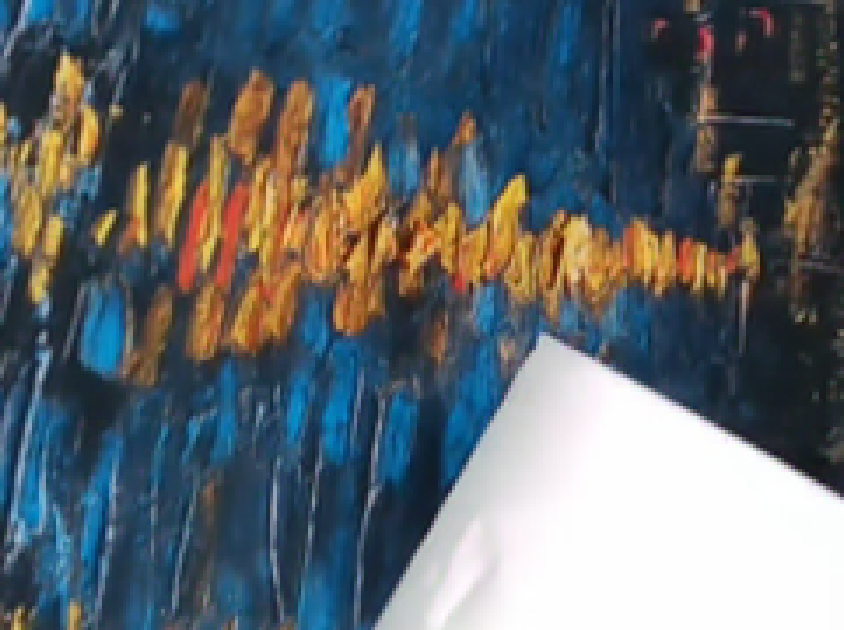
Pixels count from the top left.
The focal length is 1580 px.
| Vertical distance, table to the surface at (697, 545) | 10.4 cm |
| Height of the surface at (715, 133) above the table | 0.0 cm |
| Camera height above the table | 41.2 cm |
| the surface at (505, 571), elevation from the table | 8.6 cm |
